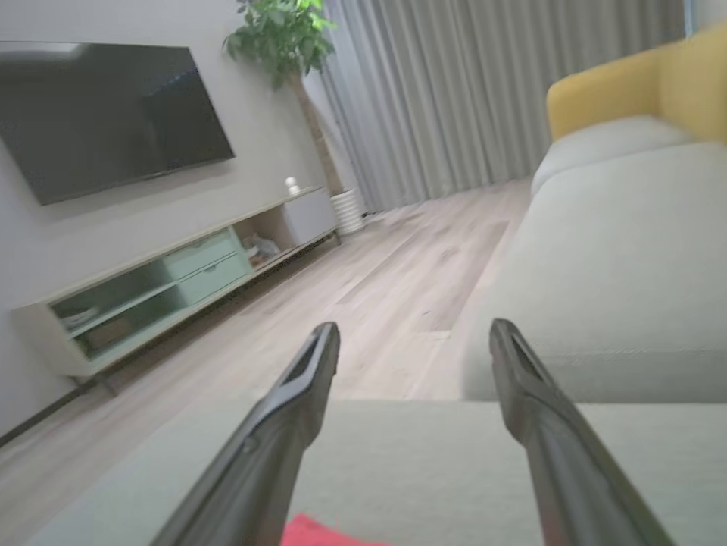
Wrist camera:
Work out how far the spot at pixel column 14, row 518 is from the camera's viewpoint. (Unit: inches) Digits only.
45.0

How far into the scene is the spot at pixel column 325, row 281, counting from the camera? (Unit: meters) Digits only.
2.319

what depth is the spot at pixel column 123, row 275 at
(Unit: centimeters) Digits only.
201.7

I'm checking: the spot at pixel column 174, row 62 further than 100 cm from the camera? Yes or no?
yes

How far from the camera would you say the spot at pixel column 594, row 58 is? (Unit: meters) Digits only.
2.700

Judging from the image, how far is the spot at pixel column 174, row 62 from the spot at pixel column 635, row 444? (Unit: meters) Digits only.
2.991

